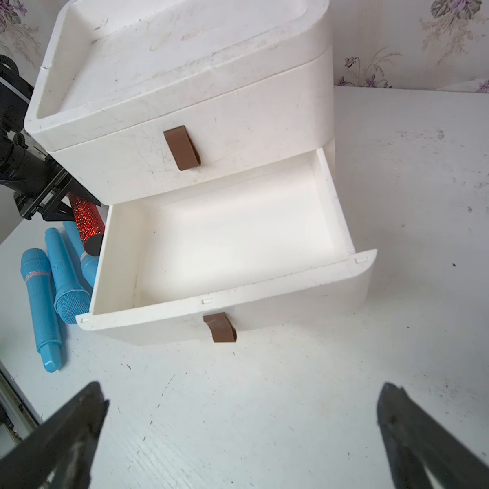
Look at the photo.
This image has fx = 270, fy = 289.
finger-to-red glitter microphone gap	36 cm
